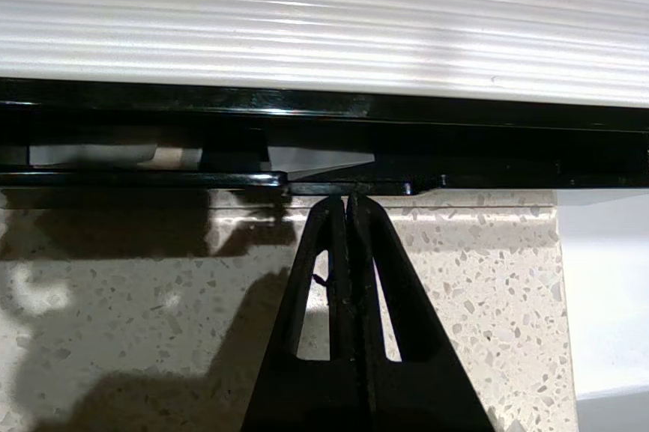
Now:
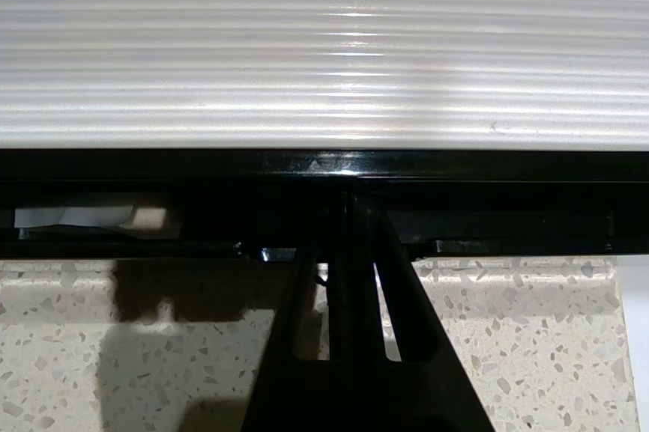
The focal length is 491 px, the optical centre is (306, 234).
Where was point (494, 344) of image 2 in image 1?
[461, 273]
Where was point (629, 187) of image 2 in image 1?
[590, 134]
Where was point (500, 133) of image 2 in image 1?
[498, 86]
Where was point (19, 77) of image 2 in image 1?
[73, 11]
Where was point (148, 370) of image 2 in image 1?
[160, 302]
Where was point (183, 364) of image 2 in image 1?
[194, 296]
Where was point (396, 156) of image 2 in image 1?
[418, 101]
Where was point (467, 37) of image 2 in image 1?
[474, 2]
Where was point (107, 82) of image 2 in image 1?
[161, 22]
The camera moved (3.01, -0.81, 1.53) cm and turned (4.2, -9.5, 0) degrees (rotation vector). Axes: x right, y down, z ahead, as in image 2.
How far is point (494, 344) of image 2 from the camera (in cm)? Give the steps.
Same point in image 1: (461, 273)
Lens distortion: small
Corrected for the turn = (461, 273) rotated by (-4.2, 9.5, 0) degrees = (558, 314)
Disparity in x = 558 - 494 = 64 px
Pixels from centre = 558 - 306 = 252 px
Depth = (focal length * move right - pixels from centre * move ahead) / disparity = (491 * 3.01 - 252 * 1.53) / 64 = (1477.91 - 385.56) / 64 = 1092.35 / 64 = 17.1 cm
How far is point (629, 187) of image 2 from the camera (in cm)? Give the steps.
Same point in image 1: (590, 134)
Lens distortion: small
Corrected for the turn = (590, 134) rotated by (-4.2, 9.5, 0) degrees = (706, 161)
Disparity in x = 706 - 629 = 77 px
Pixels from centre = 706 - 306 = 400 px
Depth = (focal length * move right - pixels from centre * move ahead) / disparity = (491 * 3.01 - 400 * 1.53) / 77 = (1477.91 - 612) / 77 = 865.91 / 77 = 11.2 cm
